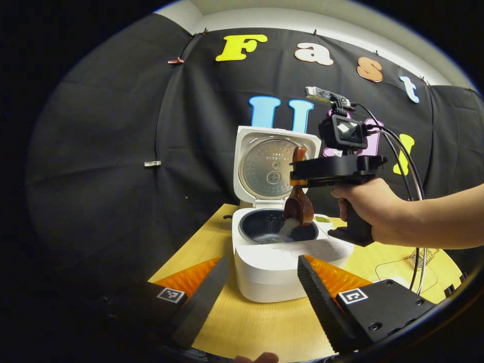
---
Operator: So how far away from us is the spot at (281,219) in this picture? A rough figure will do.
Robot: 476mm
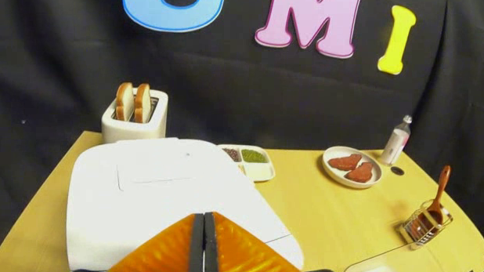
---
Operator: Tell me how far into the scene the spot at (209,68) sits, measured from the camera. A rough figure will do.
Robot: 678mm
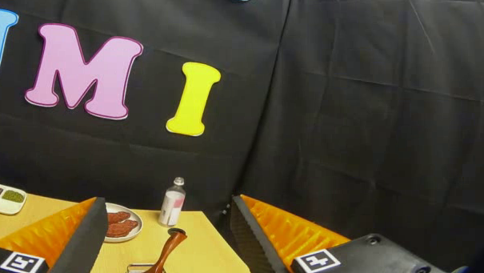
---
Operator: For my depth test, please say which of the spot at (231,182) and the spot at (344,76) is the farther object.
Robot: the spot at (231,182)
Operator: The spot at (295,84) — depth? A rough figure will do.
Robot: 1072mm
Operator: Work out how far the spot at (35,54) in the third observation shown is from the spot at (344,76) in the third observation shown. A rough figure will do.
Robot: 1104mm
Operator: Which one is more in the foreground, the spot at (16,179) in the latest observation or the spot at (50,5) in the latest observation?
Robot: the spot at (50,5) in the latest observation
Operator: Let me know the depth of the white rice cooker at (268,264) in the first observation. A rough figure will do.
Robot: 211mm
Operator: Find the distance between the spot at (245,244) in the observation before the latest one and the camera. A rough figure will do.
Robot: 122mm
